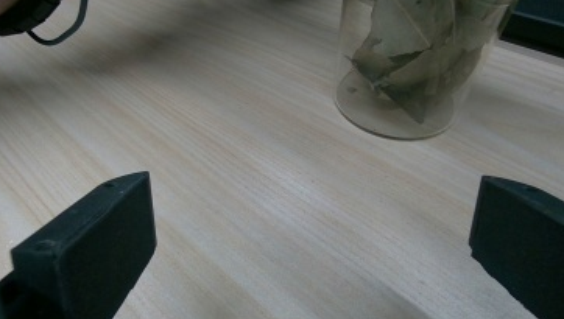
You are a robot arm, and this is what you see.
The distance between the lens and point x=170, y=122 is 172 mm.
Point x=220, y=282 has a depth from the camera of 118 mm.
Taking depth into account, point x=312, y=120 and point x=312, y=134 are 10 mm apart.
The vector from point x=323, y=212 to point x=220, y=282 has a length of 47 mm.
The camera sees point x=312, y=134 at a depth of 164 mm.
Point x=312, y=120 sits deeper in the scene than point x=416, y=291, by 56 mm.
